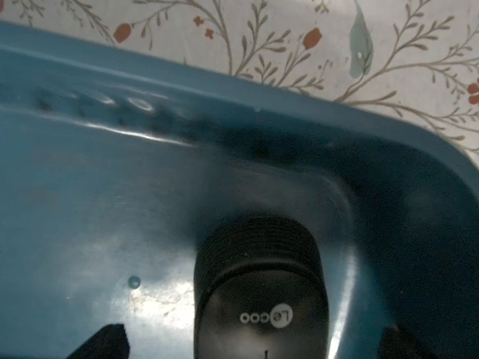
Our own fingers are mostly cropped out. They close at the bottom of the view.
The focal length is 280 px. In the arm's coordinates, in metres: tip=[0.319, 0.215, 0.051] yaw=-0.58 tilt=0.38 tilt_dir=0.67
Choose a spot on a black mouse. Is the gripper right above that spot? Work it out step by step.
Black mouse: at (261, 316)
Where the gripper would land: (255, 324)
Offset right in the image: about 0.003 m
Offset up in the image: about 0.003 m
Image right, in the arm's axes = (cos(yaw), sin(yaw)) = (cos(-0.58), sin(-0.58)) = (0.836, -0.548)
Image up, in the arm's axes = (-sin(yaw), cos(yaw)) = (0.548, 0.836)
Move = offset right * image right + offset up * image up = 0.003 * (0.836, -0.548) + 0.003 * (0.548, 0.836) = (0.004, 0.001) m
Goal = tip + move = (0.319, 0.215) + (0.004, 0.001) = (0.323, 0.216) m
Distance to move = sqrt(0.004^2 + 0.001^2) = 0.004 m
Lined up (within 0.02 m)? 0.004 < 0.02, so yes
